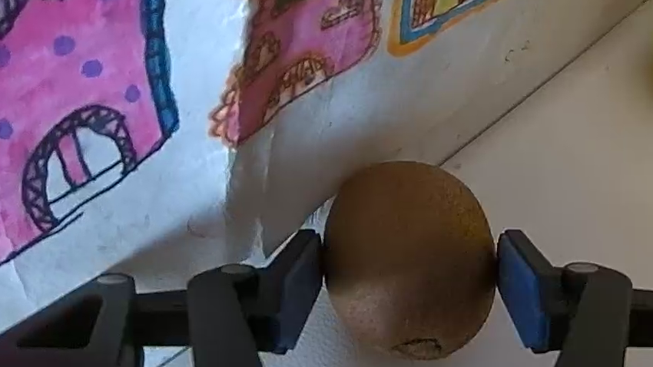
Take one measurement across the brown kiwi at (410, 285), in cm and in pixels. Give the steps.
Real size ≈ 5.2 cm
Edges: (410, 161), (410, 359)
Size in the image = 359 - 161 = 198 px
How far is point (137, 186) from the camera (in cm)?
9.5
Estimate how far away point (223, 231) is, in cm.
12.1
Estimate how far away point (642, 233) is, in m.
0.232
